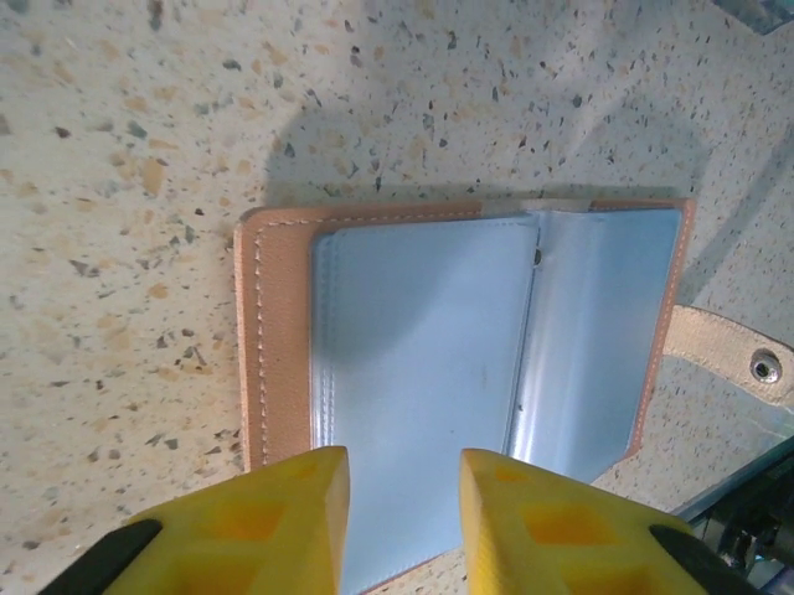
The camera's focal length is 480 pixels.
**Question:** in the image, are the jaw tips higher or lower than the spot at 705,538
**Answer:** Higher.

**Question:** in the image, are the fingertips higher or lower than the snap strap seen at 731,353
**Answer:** Lower.

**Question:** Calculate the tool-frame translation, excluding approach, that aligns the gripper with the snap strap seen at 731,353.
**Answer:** 11.8 cm to the right, 2.4 cm down.

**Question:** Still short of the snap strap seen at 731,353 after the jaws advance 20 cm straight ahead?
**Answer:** Nope.

